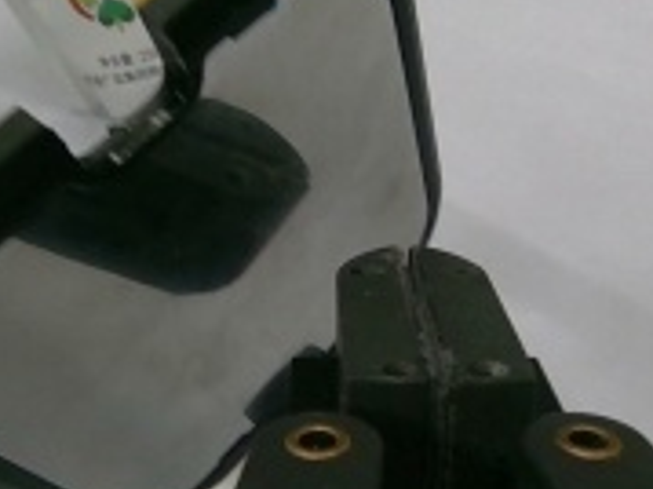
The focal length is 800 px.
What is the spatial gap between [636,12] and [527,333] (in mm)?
143

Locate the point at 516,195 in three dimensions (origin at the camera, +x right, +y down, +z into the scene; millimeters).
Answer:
(62, -16, 258)

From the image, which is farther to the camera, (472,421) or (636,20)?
(636,20)

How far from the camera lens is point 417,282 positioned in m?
0.110

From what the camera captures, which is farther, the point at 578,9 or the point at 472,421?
the point at 578,9

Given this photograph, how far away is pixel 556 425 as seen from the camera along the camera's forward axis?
0.074m

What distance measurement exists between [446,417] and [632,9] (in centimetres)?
26.2

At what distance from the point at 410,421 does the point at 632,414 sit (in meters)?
0.139

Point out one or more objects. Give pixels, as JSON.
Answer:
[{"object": "black lid", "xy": [118, 220]}]

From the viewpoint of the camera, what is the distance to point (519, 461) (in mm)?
71

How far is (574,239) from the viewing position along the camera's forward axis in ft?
0.785

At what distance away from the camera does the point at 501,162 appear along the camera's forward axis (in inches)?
10.61

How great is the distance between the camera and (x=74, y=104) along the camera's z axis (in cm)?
39.6

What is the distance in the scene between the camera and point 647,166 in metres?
0.247

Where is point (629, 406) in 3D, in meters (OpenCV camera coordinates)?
(0.077, 0.042, 0.200)

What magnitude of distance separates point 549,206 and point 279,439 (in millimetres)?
195

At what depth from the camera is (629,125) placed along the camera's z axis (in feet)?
0.851

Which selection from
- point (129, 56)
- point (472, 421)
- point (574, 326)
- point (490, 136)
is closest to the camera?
point (472, 421)
